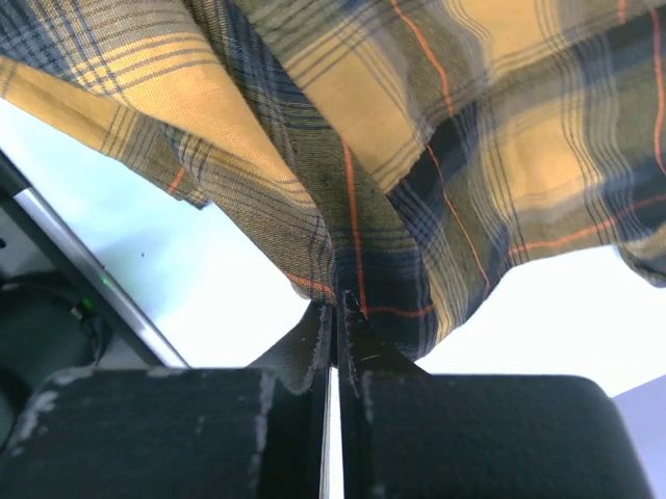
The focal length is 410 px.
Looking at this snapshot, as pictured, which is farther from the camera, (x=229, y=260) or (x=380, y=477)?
(x=229, y=260)

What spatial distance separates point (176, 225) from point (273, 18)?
0.393ft

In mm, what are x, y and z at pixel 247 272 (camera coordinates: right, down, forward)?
(-52, 16, 246)

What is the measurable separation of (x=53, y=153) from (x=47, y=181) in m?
0.02

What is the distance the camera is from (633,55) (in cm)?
19.8

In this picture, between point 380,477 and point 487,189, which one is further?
point 487,189

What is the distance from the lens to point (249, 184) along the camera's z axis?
152 millimetres

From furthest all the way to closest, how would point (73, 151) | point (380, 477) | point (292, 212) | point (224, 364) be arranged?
point (224, 364) → point (73, 151) → point (292, 212) → point (380, 477)

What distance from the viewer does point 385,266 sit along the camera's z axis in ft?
0.60

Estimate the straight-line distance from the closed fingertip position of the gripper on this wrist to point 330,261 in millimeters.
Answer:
12

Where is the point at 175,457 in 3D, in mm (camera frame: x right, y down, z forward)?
(-12, 16, 31)

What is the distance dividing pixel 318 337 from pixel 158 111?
97mm

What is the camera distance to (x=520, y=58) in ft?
0.66

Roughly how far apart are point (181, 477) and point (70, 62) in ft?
0.51

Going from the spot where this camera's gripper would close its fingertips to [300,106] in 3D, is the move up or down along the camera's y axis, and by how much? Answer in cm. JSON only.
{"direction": "up", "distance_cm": 7.7}

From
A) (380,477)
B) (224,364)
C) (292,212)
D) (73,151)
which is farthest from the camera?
(224,364)

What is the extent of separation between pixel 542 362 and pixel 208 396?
0.33 metres

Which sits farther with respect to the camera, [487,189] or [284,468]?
[487,189]

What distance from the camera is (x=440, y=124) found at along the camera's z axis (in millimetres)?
202

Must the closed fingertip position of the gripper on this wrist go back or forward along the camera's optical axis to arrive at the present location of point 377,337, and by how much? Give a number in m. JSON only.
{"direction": "back", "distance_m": 0.051}

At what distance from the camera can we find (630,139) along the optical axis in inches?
8.41

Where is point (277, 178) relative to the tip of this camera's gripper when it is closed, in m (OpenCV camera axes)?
(-0.019, -0.041, -0.002)

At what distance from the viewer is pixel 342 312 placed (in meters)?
0.12

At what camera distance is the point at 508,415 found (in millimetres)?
32

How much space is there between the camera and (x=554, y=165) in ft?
0.73

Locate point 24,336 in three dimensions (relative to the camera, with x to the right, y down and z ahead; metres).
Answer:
(-0.141, 0.042, 0.185)

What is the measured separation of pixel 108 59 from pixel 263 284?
147 millimetres
